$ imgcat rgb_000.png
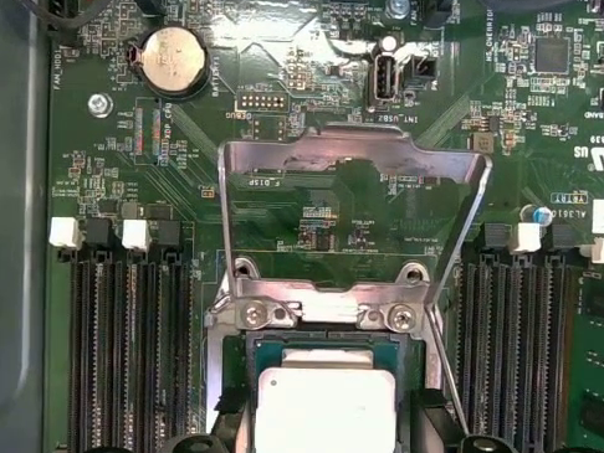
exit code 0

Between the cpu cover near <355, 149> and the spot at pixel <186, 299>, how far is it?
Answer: 7.3 cm
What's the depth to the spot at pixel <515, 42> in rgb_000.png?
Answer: 16.0 cm
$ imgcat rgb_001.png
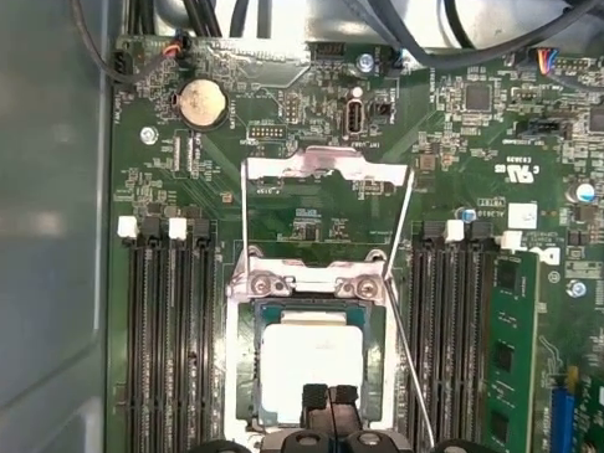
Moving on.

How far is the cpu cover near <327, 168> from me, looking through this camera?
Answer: 21.7 cm
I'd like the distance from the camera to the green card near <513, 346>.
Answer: 20.1 cm
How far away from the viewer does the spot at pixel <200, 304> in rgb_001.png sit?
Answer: 21.6 cm
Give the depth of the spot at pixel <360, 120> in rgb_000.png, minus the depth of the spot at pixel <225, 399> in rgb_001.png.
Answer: -6.0 cm
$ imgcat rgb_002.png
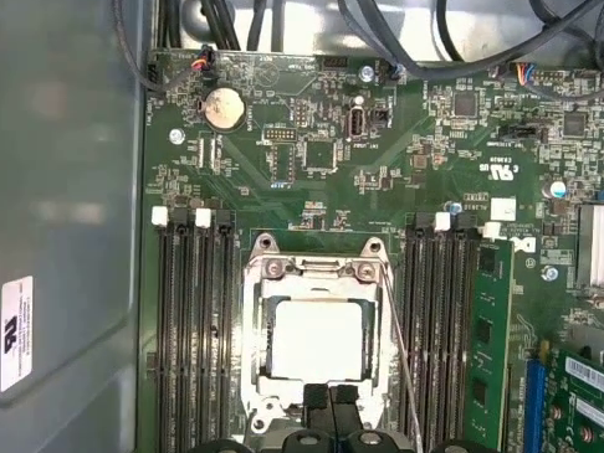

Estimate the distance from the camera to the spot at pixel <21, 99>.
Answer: 13.6 cm
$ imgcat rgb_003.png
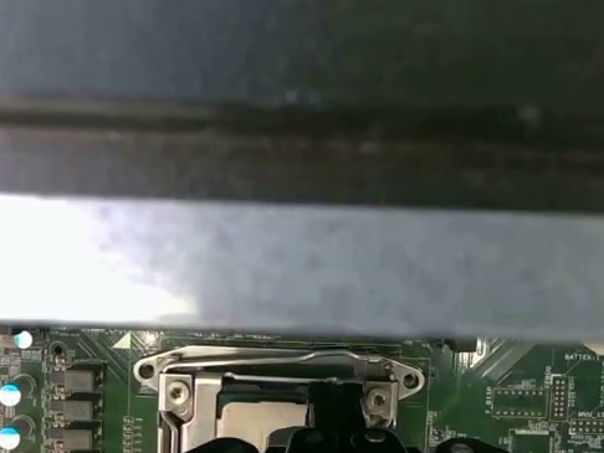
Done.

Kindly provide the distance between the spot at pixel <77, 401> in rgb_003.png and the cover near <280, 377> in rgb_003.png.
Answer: 7.1 cm
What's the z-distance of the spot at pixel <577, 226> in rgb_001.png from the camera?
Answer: 22.4 cm
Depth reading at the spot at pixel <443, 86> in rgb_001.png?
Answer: 22.0 cm
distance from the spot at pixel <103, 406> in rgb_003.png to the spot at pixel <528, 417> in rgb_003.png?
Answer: 15.3 cm
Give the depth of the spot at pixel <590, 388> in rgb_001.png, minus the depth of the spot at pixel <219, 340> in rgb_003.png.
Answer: 2.9 cm
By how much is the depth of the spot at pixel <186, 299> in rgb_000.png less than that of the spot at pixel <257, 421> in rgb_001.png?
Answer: 6.0 cm
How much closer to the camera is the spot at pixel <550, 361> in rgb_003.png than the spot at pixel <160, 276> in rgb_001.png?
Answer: 3.7 cm
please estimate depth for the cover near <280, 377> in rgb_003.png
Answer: 17.4 cm
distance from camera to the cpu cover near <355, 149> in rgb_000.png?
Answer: 15.9 cm
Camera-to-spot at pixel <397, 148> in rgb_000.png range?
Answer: 15.9 cm
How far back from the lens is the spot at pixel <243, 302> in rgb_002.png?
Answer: 25.2 cm
